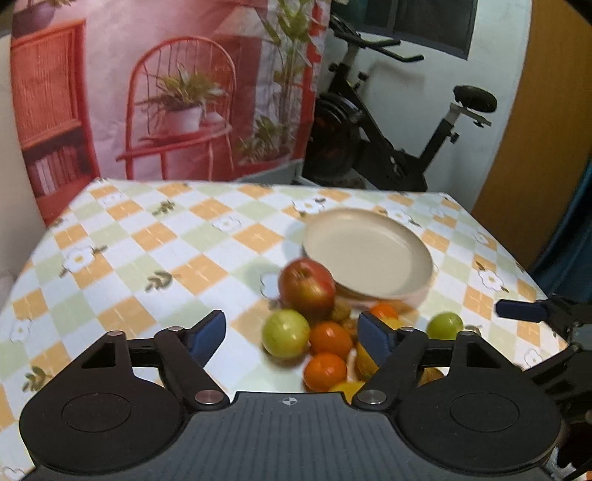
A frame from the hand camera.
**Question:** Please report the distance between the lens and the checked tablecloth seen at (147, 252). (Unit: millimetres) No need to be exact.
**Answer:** 349 millimetres.

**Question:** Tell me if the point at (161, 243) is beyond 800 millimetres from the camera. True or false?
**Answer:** False.

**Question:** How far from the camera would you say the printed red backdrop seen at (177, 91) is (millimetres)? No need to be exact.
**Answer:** 707 millimetres.

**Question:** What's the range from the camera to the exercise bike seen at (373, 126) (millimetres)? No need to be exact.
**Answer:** 1204 millimetres.

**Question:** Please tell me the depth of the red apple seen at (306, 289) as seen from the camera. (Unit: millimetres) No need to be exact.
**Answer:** 269 millimetres.

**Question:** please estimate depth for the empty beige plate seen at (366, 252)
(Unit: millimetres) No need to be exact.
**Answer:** 401 millimetres.

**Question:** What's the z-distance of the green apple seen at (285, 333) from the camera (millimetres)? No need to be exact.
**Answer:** 244 millimetres.

